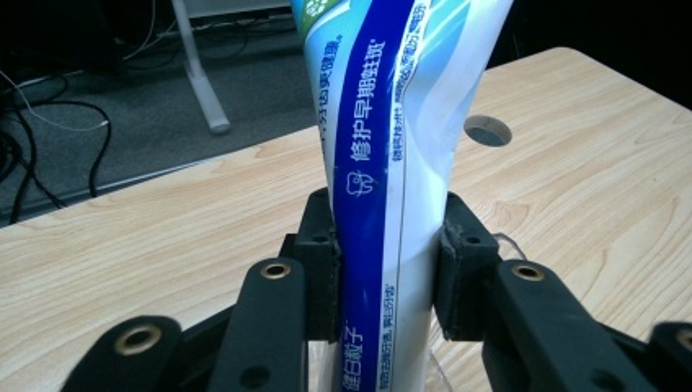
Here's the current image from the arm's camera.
distance from camera to the spot at [477, 298]? ~7.8 centimetres.
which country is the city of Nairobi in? Kenya
Looking at this photo, is the spot at [237, 67] or the spot at [452, 360] farther from where the picture was taken? The spot at [237, 67].
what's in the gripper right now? a blue and white toothpaste tube
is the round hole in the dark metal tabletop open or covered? open, but the tabletop is light wood-look
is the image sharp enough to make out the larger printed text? Yes, the larger print is legible, though the image is a bit soft and the small text is hard to read.
what is distance of the toothpaste tube at [384, 164] to the camera ~7.9 centimetres.
Depth estimate for the spot at [75, 280], please. ~23.0 centimetres.
